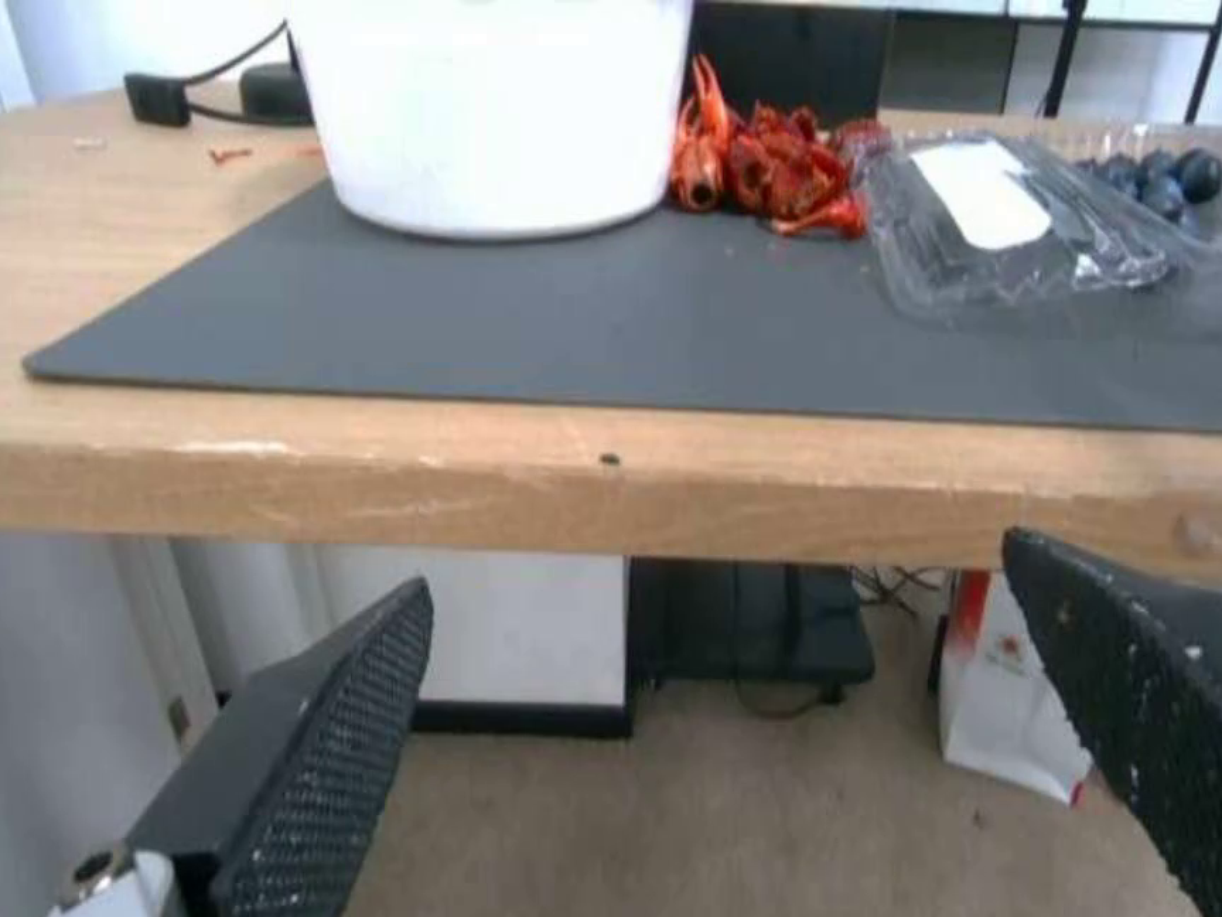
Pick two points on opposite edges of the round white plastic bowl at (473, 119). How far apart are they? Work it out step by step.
Actual size ≈ 18.0 cm
Opposite edges: (316, 119), (673, 119)
Size in pixels = 673 - 316 = 357 px
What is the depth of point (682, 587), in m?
1.319
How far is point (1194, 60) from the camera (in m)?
2.496
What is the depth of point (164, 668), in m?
0.908
